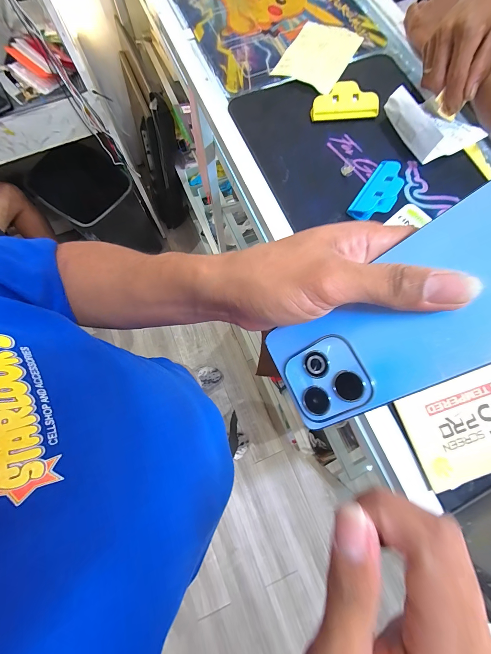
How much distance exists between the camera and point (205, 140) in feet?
2.051

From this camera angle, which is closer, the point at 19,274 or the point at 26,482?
the point at 26,482

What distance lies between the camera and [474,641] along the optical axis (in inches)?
4.12

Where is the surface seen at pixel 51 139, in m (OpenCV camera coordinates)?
(-0.604, -0.585, 0.824)

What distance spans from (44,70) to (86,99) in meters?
0.110

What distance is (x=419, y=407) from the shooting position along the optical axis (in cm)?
29.6

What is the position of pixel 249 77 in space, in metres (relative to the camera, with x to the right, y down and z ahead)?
(0.006, -0.400, 0.423)

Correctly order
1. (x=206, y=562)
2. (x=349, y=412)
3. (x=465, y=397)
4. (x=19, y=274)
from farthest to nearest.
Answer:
(x=206, y=562)
(x=465, y=397)
(x=19, y=274)
(x=349, y=412)

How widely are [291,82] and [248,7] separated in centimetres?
18.2

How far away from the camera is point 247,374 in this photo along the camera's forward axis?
1.330 metres

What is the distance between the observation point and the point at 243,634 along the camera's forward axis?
1.018 metres

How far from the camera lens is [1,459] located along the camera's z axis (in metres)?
0.124

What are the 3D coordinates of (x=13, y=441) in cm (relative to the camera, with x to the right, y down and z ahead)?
(-11.3, 5.6, 13.1)

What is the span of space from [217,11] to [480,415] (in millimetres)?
740

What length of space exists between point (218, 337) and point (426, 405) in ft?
3.738

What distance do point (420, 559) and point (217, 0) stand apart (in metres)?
0.776

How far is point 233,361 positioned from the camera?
4.450 ft

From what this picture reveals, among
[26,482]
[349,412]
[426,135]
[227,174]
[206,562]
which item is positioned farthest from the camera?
[206,562]

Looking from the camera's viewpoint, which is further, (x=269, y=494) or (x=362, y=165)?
(x=269, y=494)

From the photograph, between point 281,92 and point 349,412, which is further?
point 281,92

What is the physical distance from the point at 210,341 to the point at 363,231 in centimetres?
126.6

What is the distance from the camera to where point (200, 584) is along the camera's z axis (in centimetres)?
116.3

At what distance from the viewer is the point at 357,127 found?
0.407 metres
